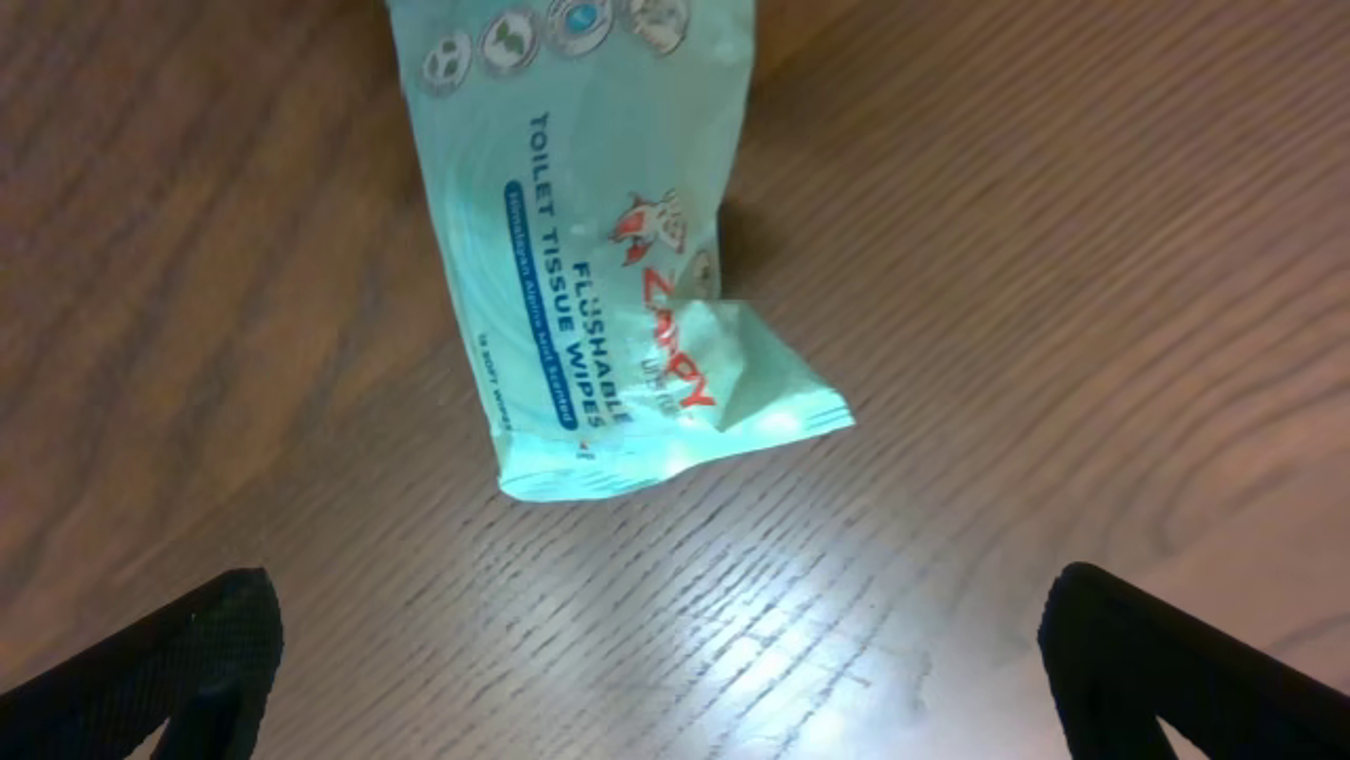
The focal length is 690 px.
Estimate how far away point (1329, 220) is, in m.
0.18
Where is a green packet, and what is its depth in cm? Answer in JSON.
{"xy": [574, 93], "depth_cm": 12.1}
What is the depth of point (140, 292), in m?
0.16
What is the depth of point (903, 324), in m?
0.18
